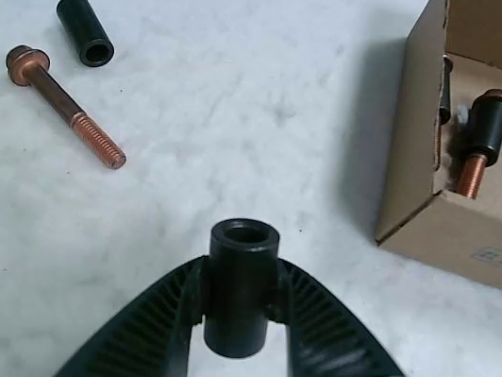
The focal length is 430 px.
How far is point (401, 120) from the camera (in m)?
0.218
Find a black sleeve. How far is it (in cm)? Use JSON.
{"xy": [242, 298], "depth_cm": 12.1}
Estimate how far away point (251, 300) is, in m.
0.122
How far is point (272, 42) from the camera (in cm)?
24.8
